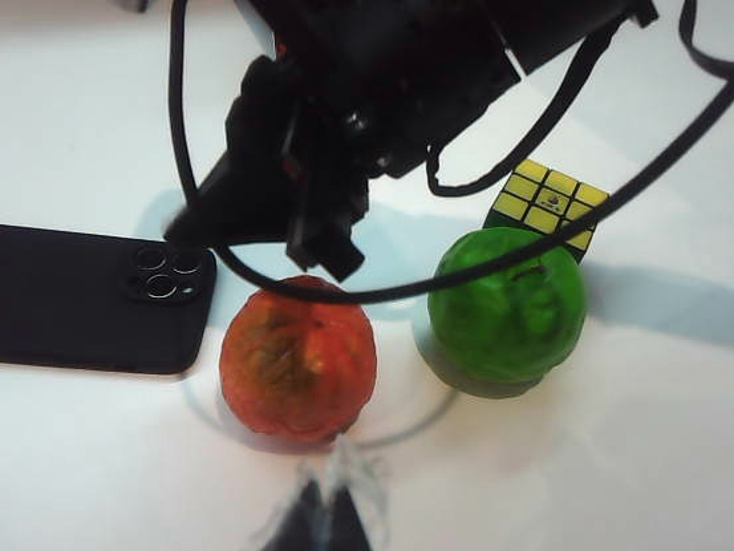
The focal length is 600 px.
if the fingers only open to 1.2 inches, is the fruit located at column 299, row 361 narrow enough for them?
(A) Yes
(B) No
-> (B)
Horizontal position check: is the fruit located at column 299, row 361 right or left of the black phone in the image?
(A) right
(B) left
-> (A)
